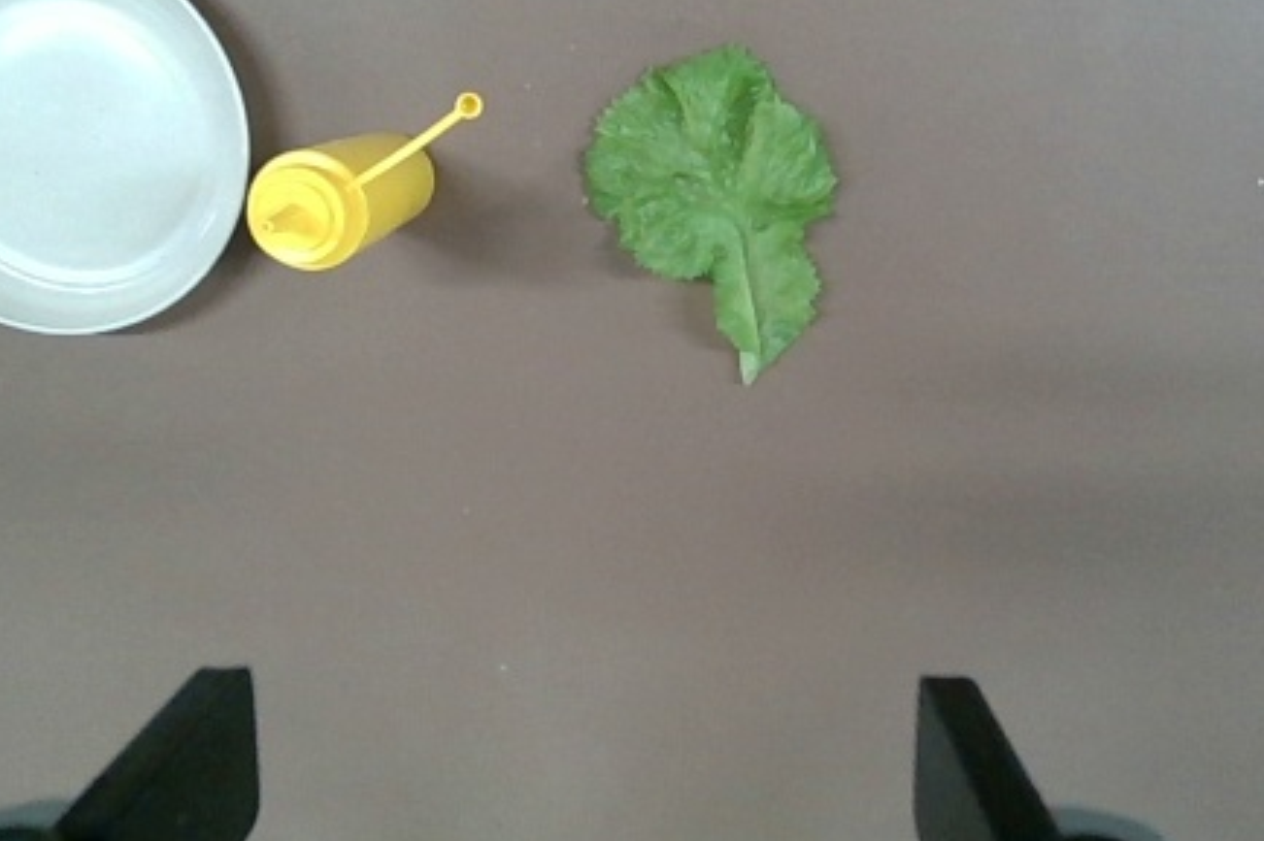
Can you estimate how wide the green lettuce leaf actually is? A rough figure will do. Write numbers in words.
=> Fourteen centimetres
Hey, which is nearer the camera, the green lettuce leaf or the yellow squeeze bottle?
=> The yellow squeeze bottle
